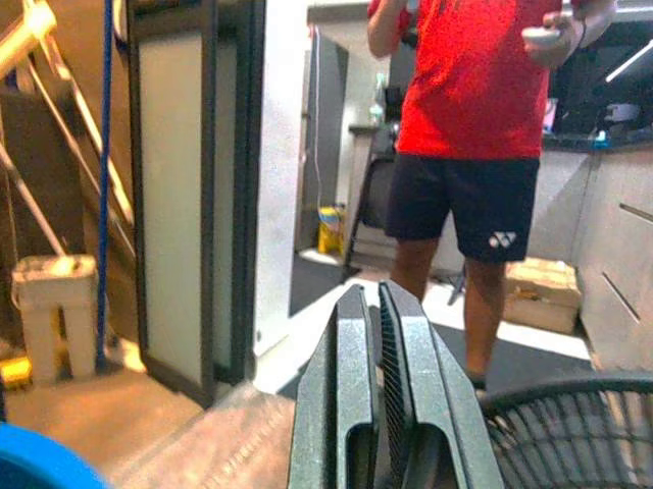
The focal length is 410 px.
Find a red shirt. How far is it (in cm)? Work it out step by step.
Position in the image: (474, 104)
Edges: (416, 67), (547, 85)
Apparent size = √((547 - 416)² + (85 - 67)²) = 132 px
Physical size ≈ 29.3 cm
Distance from the camera = focal length × physical size / apparent size = 410 × 29.3 / 132 = 91.0 cm
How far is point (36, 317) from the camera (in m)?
1.11
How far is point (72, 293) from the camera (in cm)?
111.8
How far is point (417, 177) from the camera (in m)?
1.01
